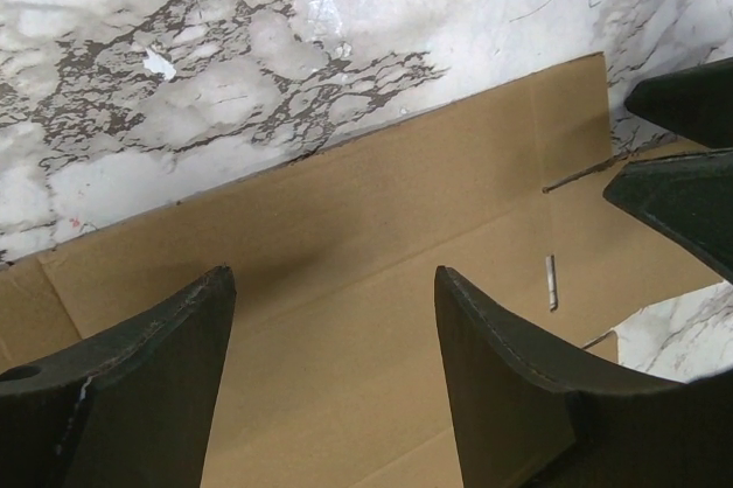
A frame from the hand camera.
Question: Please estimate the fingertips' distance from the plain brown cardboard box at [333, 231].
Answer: Estimated at 1.1 inches.

